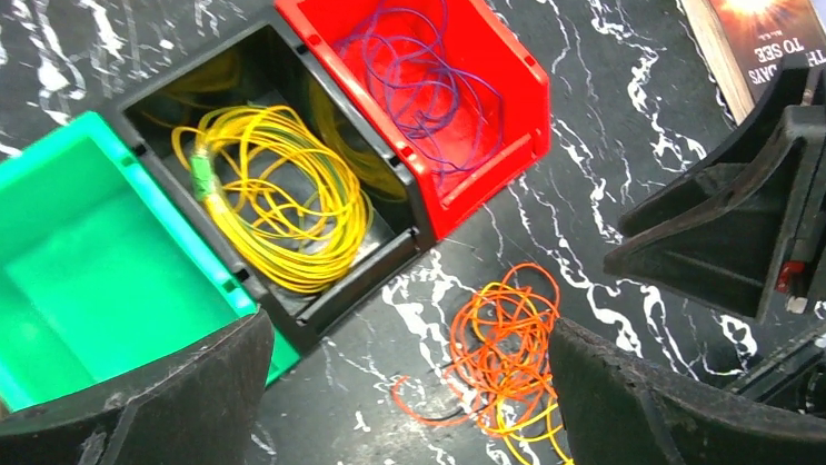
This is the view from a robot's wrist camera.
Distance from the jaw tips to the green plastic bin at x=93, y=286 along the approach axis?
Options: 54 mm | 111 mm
111 mm
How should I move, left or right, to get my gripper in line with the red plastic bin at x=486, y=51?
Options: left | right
right
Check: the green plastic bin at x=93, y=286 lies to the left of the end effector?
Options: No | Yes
Yes
